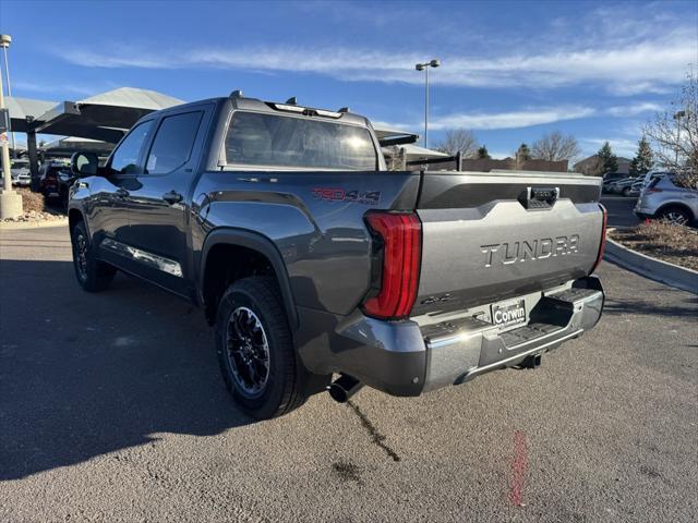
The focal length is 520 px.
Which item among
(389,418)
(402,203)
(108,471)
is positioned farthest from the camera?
(389,418)

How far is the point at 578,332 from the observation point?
10.8 feet

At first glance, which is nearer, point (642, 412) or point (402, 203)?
point (402, 203)

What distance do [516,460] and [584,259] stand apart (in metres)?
1.38

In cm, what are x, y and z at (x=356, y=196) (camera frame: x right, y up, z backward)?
(3, 30, -241)

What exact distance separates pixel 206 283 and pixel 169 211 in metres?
0.76

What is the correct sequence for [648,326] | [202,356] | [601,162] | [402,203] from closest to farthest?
[402,203], [202,356], [648,326], [601,162]

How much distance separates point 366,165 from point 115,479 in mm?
3293

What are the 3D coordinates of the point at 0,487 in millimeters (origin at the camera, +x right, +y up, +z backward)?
(-1725, -1120, -2562)

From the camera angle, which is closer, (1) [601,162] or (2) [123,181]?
(2) [123,181]

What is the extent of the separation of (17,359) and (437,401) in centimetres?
337

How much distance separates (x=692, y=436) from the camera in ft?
10.4

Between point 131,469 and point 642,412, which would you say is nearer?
point 131,469

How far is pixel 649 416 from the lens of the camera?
340cm

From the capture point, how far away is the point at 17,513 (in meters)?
2.38

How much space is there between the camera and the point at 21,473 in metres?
2.68

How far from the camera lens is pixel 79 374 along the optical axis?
3.92 meters

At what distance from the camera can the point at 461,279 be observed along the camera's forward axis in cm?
251

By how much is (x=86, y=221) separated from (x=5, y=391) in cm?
280

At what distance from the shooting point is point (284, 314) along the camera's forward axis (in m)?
2.96

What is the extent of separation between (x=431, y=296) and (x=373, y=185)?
1.92ft

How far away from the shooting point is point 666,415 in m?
3.41

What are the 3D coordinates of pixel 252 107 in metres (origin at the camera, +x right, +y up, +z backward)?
(-0.74, 1.18, -3.97)
